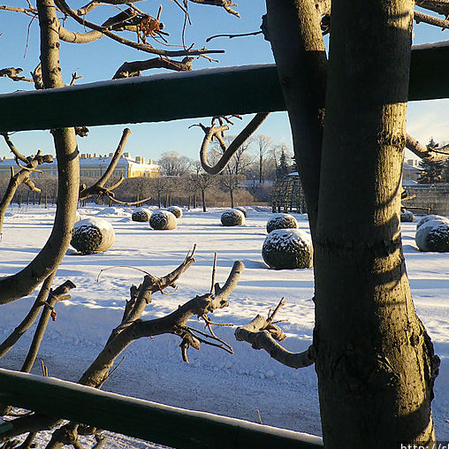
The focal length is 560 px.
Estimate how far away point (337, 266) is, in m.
1.53
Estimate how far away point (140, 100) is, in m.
1.79
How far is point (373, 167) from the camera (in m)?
1.52
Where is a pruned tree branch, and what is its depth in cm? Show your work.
Pixel: (271, 340)
Edge pixels: (248, 323), (311, 365)
Size in pixels = √((311 - 248)² + (365 - 323)²) = 76 px
Physical size ≈ 26.7 cm
Distance from the camera = focal length × physical size / size in pixels = 560 × 26.7 / 76 = 196.7 cm
